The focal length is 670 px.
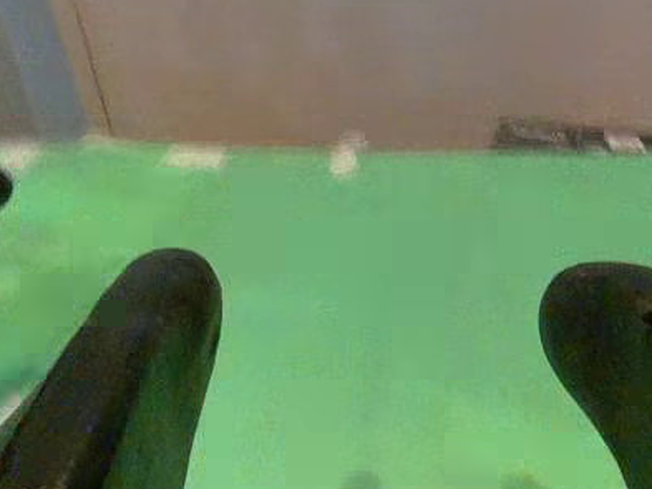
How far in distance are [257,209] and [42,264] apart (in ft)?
0.444

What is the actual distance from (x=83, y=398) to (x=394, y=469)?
236 mm

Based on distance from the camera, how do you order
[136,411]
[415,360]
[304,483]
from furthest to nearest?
[415,360], [304,483], [136,411]

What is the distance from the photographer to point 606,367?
0.087 metres

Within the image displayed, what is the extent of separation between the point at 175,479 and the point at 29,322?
311 millimetres

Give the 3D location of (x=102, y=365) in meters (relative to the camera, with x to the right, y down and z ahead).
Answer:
(-0.023, 0.012, 0.068)

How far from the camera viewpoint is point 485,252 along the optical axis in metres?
0.398

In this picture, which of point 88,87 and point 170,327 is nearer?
point 170,327

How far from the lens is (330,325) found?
0.352m

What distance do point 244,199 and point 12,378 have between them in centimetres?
18.6

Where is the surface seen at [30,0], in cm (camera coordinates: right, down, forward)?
(-40.0, -33.0, 90.5)

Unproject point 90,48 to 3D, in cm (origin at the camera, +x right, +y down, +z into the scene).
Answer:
(-32.4, -26.8, 91.9)

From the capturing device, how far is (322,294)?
37.4 cm

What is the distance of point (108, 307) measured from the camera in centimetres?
8.0

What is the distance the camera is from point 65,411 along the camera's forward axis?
0.204 feet

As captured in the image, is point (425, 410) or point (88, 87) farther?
point (88, 87)

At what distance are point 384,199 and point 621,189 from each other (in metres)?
0.160

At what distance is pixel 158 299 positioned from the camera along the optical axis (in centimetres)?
8.3

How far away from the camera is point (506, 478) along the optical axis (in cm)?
27.4

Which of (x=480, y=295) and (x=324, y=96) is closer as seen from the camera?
(x=480, y=295)

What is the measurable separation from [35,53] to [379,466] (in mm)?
878

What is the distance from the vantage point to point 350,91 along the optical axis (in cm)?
85.4

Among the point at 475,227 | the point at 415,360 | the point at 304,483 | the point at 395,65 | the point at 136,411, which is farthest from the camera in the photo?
the point at 395,65
